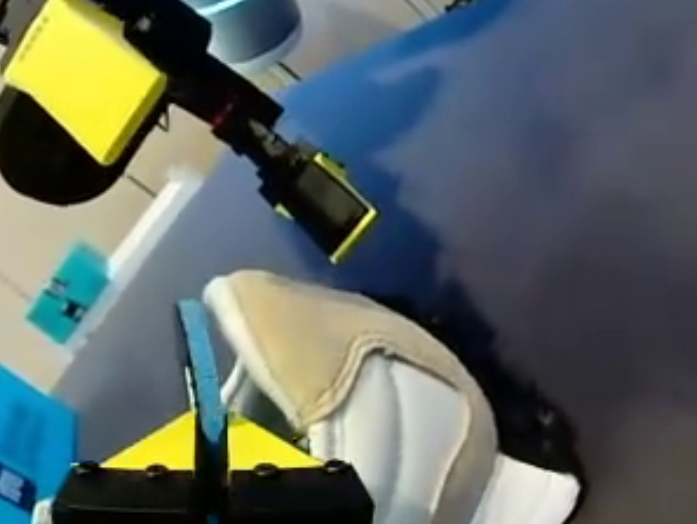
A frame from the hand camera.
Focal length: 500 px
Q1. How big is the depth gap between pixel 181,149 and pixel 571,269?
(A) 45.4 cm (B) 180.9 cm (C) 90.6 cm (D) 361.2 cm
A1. (B)

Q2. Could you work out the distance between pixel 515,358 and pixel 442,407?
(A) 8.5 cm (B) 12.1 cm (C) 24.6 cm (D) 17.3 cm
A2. (A)

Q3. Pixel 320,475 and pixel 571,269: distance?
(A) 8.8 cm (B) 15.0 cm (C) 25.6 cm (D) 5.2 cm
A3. (B)

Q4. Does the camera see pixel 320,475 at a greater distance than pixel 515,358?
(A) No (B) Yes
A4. (A)

